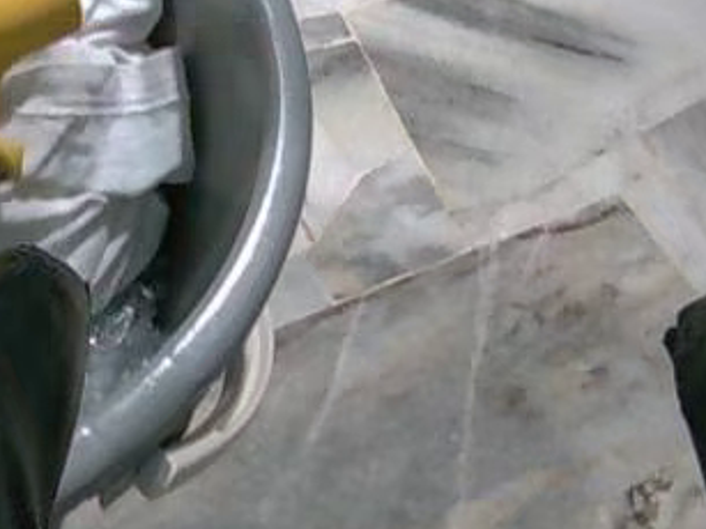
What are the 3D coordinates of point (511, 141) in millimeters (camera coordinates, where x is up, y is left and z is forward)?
(147, -189, 1139)

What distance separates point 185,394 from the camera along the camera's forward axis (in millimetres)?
234

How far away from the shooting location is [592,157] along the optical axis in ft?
3.85

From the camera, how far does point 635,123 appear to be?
1229 mm

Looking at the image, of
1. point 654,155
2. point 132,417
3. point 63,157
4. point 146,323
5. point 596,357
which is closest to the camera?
point 132,417

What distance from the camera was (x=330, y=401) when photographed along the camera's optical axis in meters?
0.91

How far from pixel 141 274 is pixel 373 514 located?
1.833ft

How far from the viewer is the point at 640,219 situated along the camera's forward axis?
1156 millimetres

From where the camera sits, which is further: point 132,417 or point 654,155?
point 654,155

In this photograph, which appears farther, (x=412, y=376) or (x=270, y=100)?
(x=412, y=376)

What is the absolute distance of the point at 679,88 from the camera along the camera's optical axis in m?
1.29

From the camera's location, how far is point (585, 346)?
104.1 centimetres

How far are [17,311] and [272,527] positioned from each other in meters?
0.78

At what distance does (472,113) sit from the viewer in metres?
1.14

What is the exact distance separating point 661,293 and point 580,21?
1.316ft

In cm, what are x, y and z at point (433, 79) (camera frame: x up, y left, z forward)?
(22.3, -9.5, 114.3)

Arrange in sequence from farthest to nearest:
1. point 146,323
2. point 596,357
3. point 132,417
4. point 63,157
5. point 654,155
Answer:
point 654,155 > point 596,357 > point 146,323 > point 63,157 > point 132,417

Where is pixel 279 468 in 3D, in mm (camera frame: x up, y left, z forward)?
(-190, 70, 857)

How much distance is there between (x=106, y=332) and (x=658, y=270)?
89.9 cm

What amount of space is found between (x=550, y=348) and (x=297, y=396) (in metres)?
0.30

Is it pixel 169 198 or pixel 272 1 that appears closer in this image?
pixel 272 1

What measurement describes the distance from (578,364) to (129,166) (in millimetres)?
775

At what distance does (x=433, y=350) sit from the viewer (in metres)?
0.97
